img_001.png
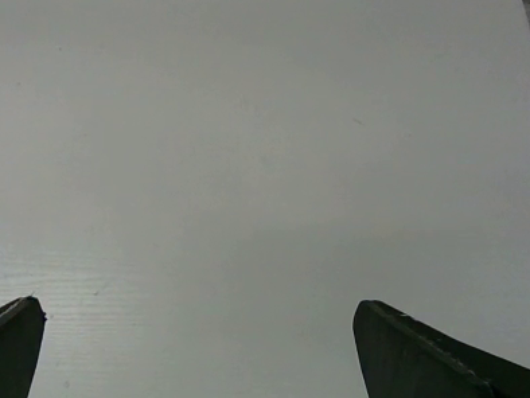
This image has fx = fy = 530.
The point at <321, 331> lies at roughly 38.5 cm from the camera.
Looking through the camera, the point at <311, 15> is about 53.1 cm away.
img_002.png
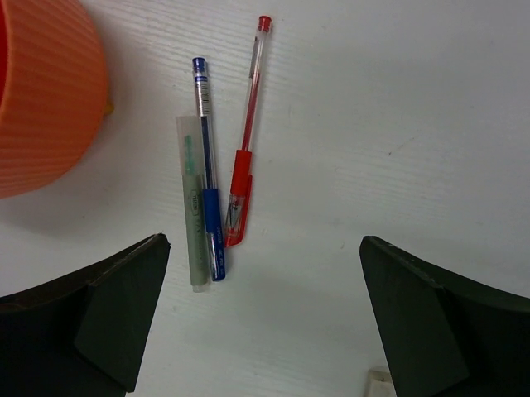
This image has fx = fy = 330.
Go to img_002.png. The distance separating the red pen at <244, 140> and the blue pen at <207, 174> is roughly 3.3 cm.
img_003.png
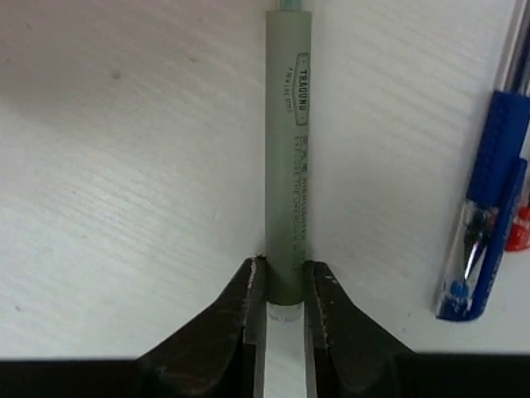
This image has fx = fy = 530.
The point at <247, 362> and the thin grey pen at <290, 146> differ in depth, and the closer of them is the point at <247, 362>.
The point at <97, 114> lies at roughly 13.9 cm from the camera.
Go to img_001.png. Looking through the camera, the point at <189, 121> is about 45.7 cm away.
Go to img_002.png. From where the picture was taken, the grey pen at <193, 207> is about 21.8 cm away.
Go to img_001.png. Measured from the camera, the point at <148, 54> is 48.6 cm away.
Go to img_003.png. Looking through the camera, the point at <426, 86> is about 13.4 cm away.
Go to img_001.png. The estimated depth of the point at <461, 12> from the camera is 55.6 cm.
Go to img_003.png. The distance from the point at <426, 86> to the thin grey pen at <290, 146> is 3.8 cm.
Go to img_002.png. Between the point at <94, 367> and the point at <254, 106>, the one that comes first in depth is the point at <94, 367>.
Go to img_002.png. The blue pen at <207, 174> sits 21.6 cm from the camera.
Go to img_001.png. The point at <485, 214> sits 45.0 cm from the camera.
